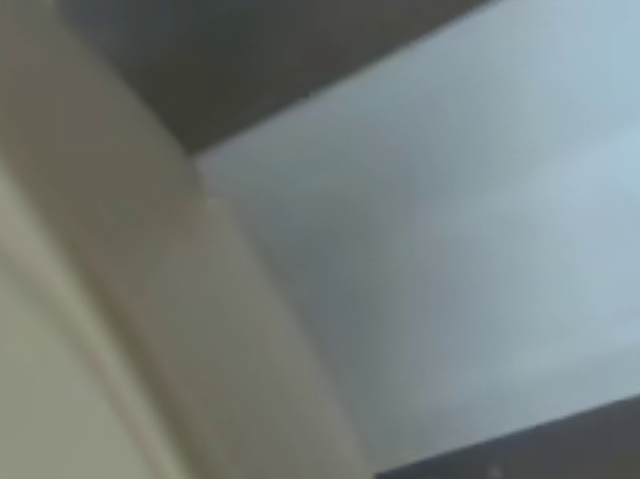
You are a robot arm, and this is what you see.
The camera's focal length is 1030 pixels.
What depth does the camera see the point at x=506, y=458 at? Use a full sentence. Measured from the camera, the point at x=506, y=458 is 17.4 cm away.
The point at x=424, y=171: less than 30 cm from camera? yes
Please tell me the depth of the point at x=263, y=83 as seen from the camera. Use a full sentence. Along the camera's viewing axis, the point at x=263, y=83 is 20.5 cm out.
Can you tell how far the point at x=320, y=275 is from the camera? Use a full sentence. The range from the camera to the point at x=320, y=275 is 19.6 cm.
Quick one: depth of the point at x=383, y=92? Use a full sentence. The camera sees the point at x=383, y=92 at a depth of 19.1 cm.
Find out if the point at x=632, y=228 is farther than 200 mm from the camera no
